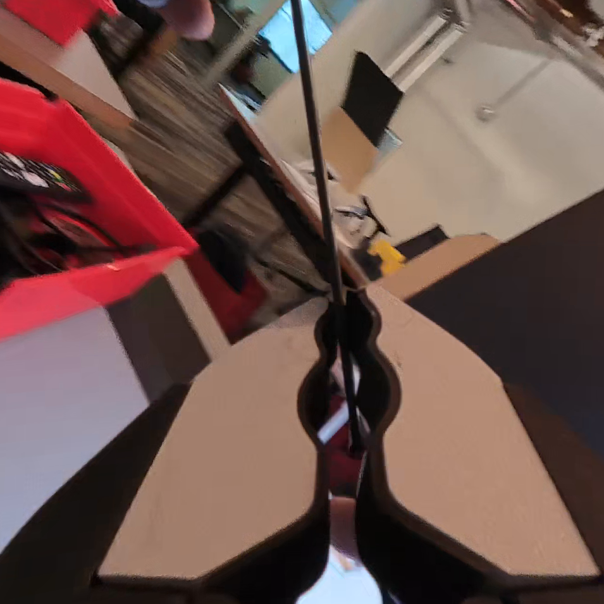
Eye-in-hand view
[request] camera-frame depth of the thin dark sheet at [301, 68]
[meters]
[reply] 0.15 m.
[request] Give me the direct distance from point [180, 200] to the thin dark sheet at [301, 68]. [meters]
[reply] 3.20 m.
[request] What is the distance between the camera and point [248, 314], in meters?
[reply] 2.32 m.
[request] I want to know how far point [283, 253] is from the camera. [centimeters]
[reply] 416 cm.
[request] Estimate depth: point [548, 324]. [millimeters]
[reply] 501 mm.
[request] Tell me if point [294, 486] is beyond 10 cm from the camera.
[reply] No.
